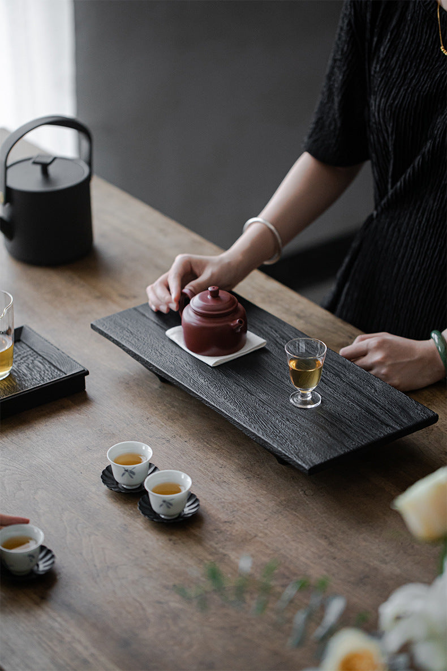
In real life, the glass of tea at (305, 370) is about 0.1 meters long.
Regardless of how they appear in the image, the bigger of the dark flower-shaped saucer at (180, 518) and the long rectangular tray at (271, 390) is the long rectangular tray.
Measured across, the red clay teapot comes to 0.1 meters.
